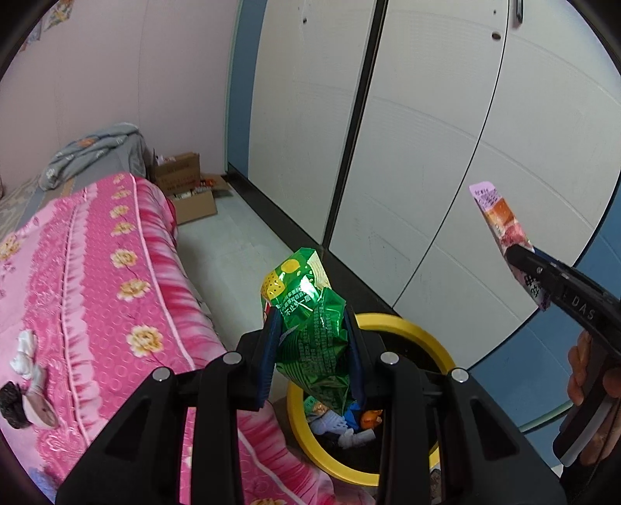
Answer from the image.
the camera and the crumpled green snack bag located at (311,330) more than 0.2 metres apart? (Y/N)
N
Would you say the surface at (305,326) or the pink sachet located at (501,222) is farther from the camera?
Comparing how far the surface at (305,326) and the pink sachet located at (501,222) are from the camera, the farther is the pink sachet located at (501,222).
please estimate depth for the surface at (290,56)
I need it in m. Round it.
Looking through the camera, the surface at (290,56) is about 0.75 metres away.
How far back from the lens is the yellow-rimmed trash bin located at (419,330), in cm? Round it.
Looking through the camera, the yellow-rimmed trash bin located at (419,330) is about 36 centimetres away.
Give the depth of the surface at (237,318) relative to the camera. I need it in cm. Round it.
Looking through the camera, the surface at (237,318) is about 91 centimetres away.
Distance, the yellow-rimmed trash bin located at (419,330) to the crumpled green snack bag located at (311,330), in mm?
Straight-line distance, the yellow-rimmed trash bin located at (419,330) to the crumpled green snack bag located at (311,330): 332 millimetres.
